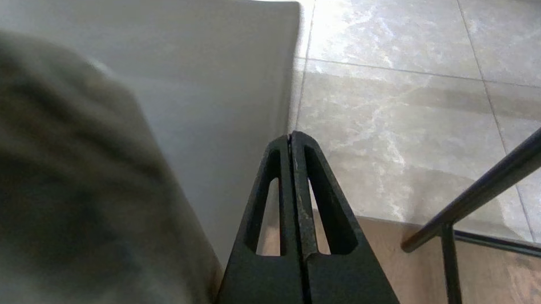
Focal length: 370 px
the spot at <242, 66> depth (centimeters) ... 33
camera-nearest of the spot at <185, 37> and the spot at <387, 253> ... spot at <185, 37>
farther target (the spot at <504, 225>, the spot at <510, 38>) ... spot at <510, 38>
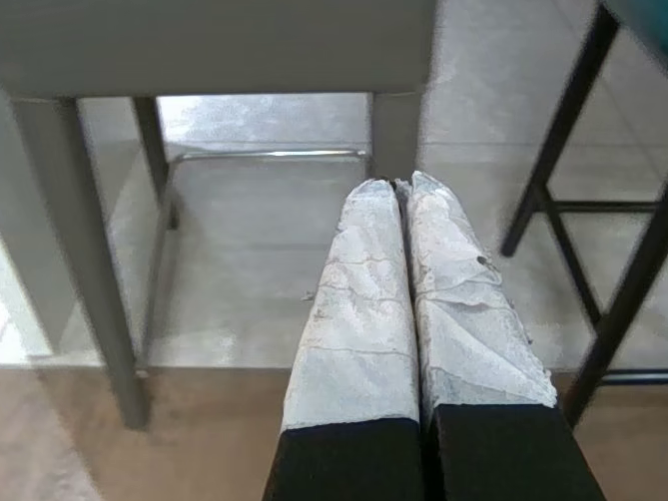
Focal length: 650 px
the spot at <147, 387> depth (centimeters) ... 97
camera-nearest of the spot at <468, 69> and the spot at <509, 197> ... spot at <509, 197>
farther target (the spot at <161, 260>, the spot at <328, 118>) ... spot at <328, 118>
